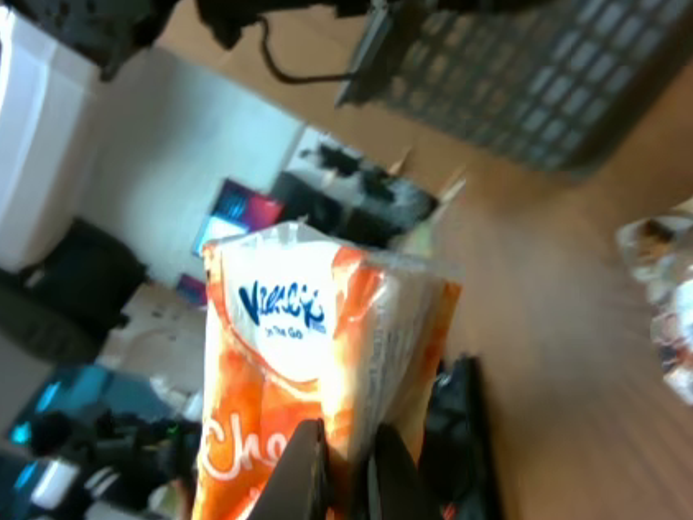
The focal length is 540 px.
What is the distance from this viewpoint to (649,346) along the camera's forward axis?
39.2 cm

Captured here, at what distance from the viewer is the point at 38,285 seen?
1.249 feet

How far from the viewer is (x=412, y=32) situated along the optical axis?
0.468 metres

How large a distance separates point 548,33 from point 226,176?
12.028 feet

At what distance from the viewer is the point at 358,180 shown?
3498 millimetres

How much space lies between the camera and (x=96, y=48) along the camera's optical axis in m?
0.260

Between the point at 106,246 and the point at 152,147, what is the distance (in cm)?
378.5

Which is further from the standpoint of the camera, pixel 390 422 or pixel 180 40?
pixel 180 40

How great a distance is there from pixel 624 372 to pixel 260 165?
12.136 ft

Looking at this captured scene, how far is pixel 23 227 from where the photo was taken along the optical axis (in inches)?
13.86

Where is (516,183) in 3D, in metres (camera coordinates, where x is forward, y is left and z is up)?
(0.728, -0.233, 0.105)

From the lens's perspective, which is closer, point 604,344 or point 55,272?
point 55,272

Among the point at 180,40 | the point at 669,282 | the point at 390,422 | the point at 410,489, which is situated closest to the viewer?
the point at 410,489

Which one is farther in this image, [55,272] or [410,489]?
[55,272]

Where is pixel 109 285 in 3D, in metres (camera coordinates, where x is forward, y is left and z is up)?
(0.406, 0.179, -0.019)

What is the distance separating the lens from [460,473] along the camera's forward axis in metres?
0.504

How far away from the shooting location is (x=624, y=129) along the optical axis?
0.529 m

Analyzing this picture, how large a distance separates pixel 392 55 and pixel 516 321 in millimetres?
305

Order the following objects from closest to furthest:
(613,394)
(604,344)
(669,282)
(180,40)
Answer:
(669,282), (613,394), (604,344), (180,40)

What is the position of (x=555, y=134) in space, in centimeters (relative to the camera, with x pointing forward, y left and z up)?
(52.8, -20.9, 12.6)

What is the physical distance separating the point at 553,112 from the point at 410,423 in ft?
1.611

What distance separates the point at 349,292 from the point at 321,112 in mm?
814

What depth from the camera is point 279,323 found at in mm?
97
